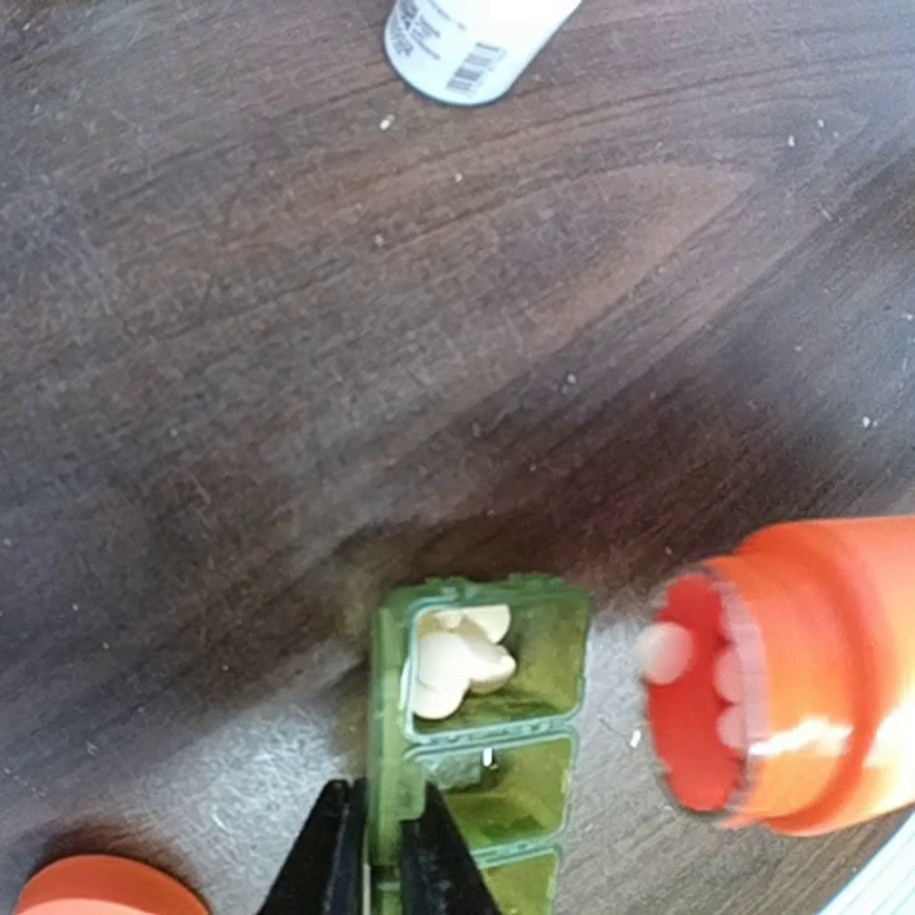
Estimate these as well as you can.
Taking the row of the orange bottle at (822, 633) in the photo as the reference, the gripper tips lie below it.
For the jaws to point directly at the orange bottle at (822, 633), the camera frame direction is up.
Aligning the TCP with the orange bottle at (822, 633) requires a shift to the right.
